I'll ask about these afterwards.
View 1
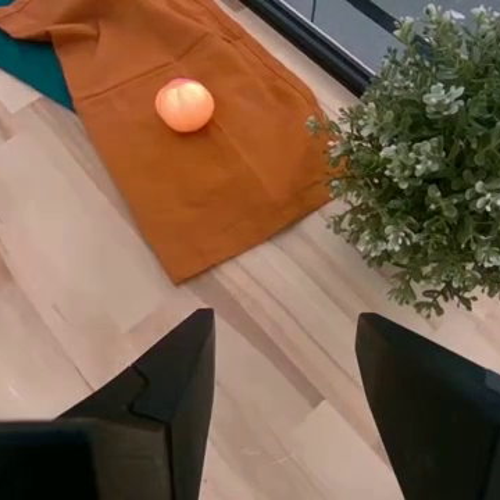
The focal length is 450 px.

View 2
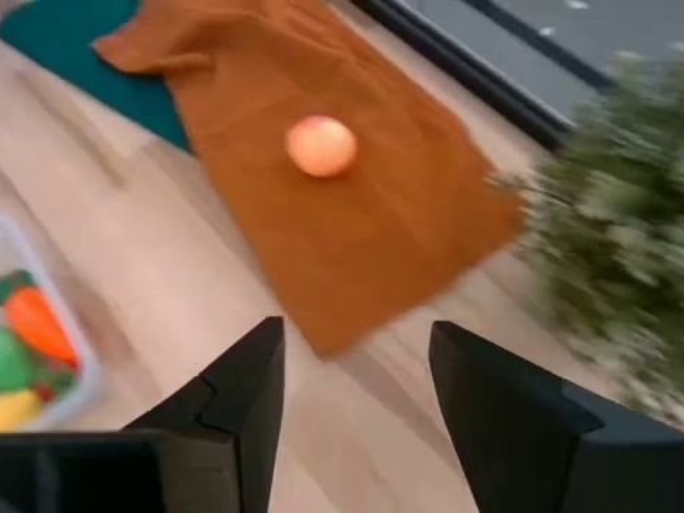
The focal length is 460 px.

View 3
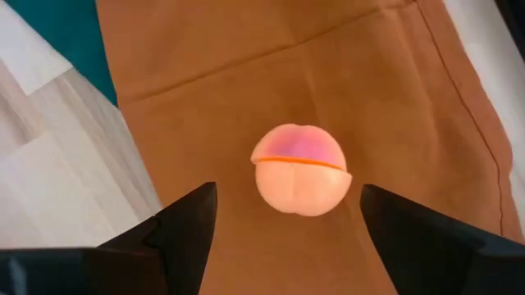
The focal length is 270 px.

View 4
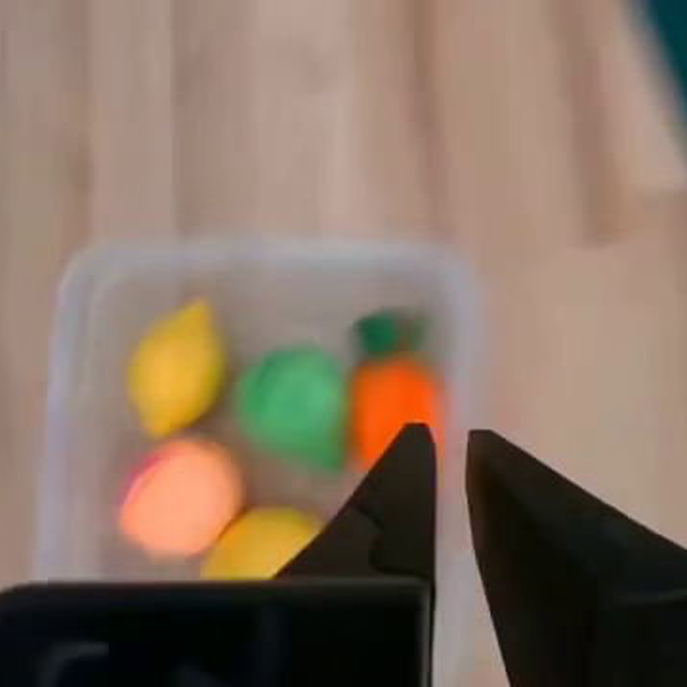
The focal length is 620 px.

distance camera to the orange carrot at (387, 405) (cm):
26
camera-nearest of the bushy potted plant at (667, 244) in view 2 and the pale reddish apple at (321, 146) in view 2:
bushy potted plant
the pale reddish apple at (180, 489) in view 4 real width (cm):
5
